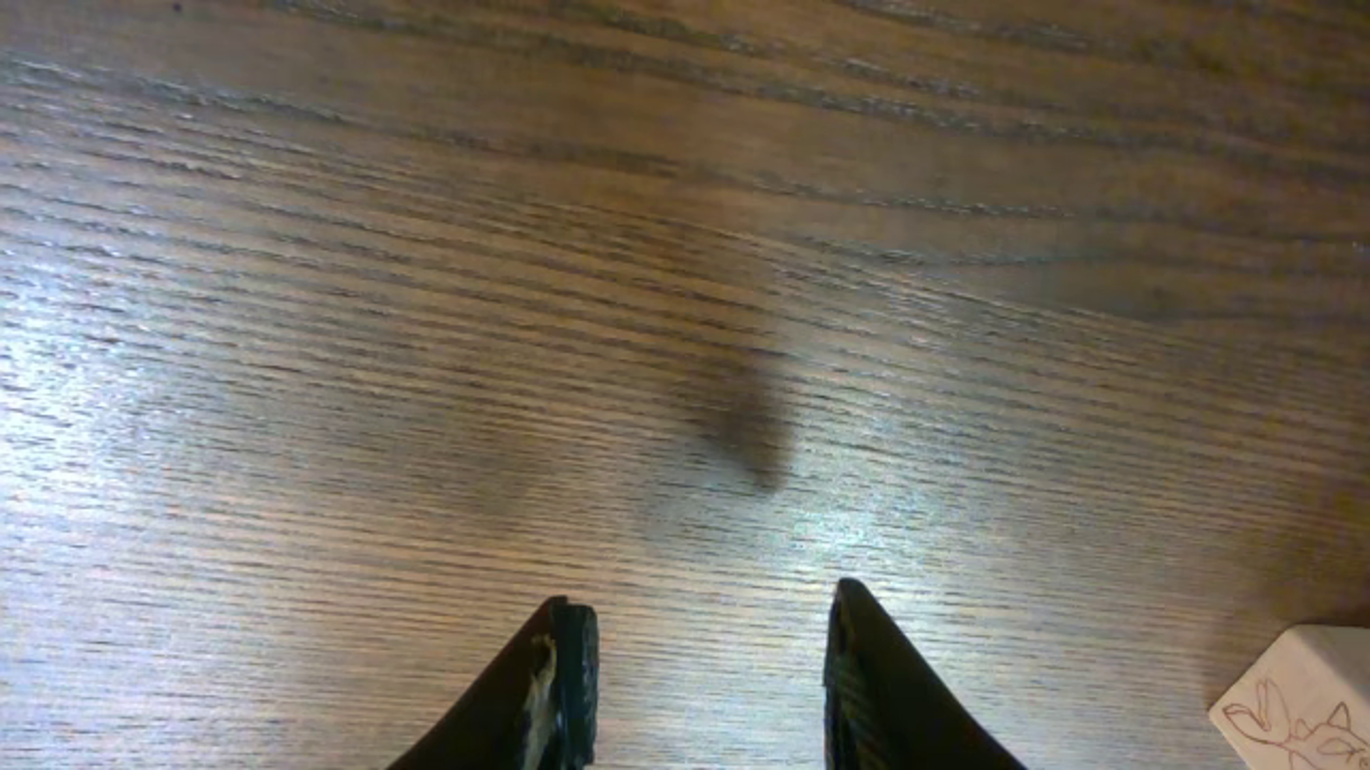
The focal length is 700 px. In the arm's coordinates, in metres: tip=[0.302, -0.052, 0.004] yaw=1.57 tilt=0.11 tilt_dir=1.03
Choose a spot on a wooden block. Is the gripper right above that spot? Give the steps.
Wooden block: at (1291, 715)
Spot straight below the gripper: (672, 548)
Offset right in the picture ~ 0.120 m
Offset up in the picture ~ -0.045 m
Picture right, in the arm's axes = (cos(yaw), sin(yaw)) = (cos(1.57), sin(1.57)) = (0.001, 1.000)
Picture up, in the arm's axes = (-sin(yaw), cos(yaw)) = (-1.000, 0.001)
Move = offset right * picture right + offset up * picture up = 0.120 * (0.001, 1.000) + (-0.045) * (-1.000, 0.001) = (0.045, 0.120) m
Goal = tip + move = (0.302, -0.052) + (0.045, 0.120) = (0.347, 0.068) m
Distance to move = sqrt(0.045**2 + 0.120**2) = 0.128 m
Lined up (within 0.02 m)? 0.128 >= 0.02, so no
